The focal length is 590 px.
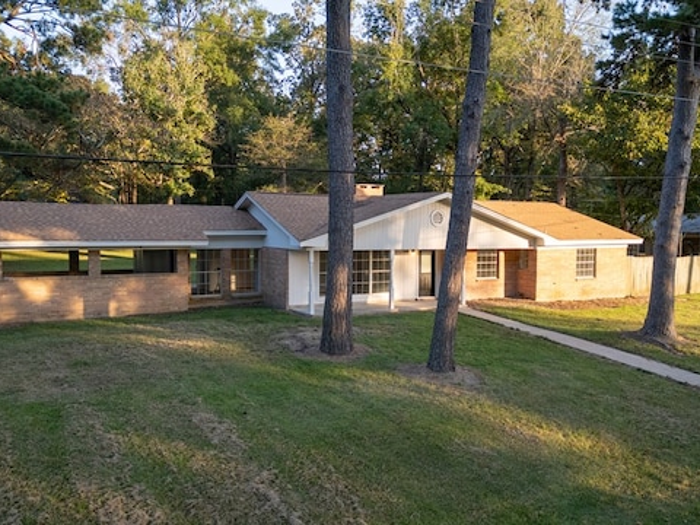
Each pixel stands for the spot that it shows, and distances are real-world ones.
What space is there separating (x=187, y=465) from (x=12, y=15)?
20.1 meters

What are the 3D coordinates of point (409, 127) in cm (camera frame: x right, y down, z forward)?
(316, -719, 3135)

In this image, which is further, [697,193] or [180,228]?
[697,193]

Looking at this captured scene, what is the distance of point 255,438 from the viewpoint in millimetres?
7540

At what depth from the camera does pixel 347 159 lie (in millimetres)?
11942

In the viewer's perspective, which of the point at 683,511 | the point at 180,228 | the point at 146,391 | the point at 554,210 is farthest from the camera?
the point at 554,210

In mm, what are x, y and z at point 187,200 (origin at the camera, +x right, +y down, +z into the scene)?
(-10677, -4074, 39062)

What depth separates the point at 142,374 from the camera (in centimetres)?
1050

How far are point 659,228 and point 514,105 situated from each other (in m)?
15.1

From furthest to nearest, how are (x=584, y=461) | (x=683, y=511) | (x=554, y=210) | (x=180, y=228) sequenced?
(x=554, y=210)
(x=180, y=228)
(x=584, y=461)
(x=683, y=511)

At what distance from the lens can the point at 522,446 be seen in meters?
7.66

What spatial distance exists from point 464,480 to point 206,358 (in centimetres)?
665

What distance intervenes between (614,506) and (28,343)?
39.4 feet

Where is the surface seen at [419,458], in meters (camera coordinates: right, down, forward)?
(0.84, 2.38, 7.12)

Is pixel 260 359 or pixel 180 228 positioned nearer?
pixel 260 359

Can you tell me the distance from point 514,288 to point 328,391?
1389cm

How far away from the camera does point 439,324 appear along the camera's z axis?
11.1 m

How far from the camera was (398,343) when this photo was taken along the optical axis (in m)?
13.5

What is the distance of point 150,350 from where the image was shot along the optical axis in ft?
40.4

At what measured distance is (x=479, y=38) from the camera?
10757mm

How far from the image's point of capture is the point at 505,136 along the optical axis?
3018 centimetres

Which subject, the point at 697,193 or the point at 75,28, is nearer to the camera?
the point at 75,28

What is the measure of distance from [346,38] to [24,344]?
9391 mm
